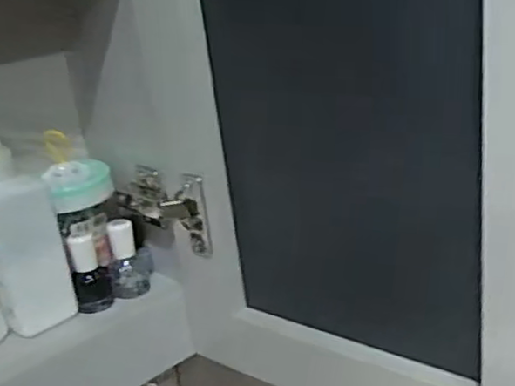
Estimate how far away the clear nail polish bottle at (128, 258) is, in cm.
52.1
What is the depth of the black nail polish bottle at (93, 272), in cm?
50.3
